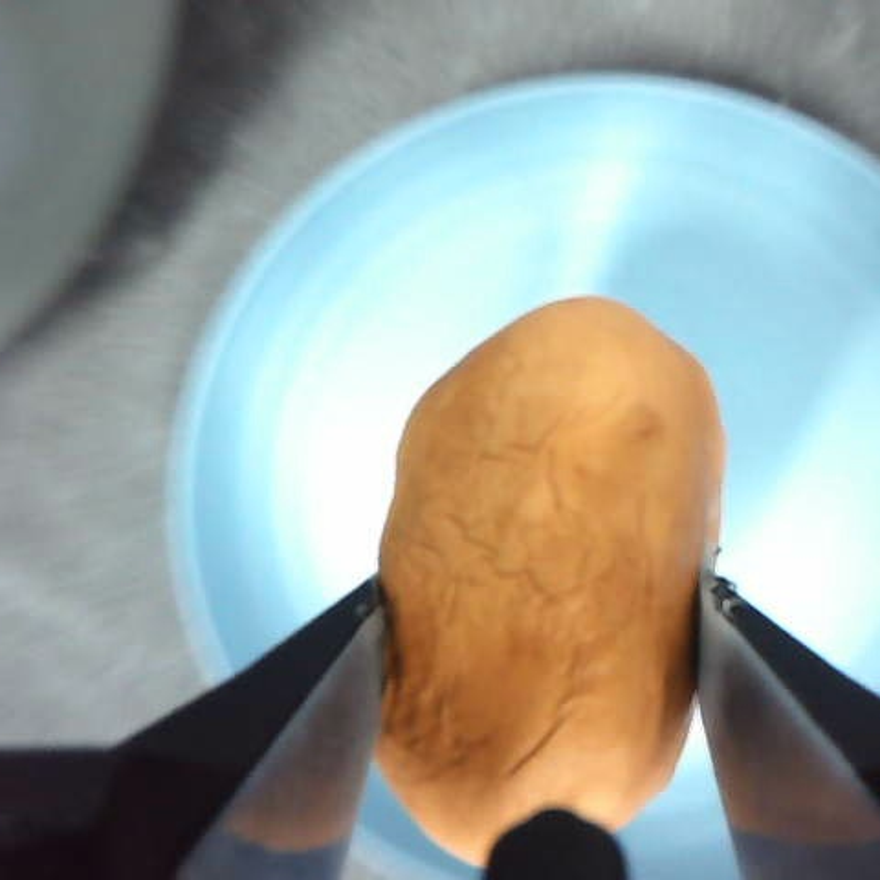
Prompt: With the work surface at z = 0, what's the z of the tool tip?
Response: Approx. 3.4 inches

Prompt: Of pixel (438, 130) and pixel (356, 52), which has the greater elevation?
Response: Pixel (438, 130)

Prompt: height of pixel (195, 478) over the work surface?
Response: Approx. 0.9 inches

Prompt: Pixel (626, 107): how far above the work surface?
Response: Approx. 0.9 inches

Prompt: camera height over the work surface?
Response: Approx. 8.4 inches

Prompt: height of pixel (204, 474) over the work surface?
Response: Approx. 0.9 inches

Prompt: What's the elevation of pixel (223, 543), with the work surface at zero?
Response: Approx. 0.8 inches

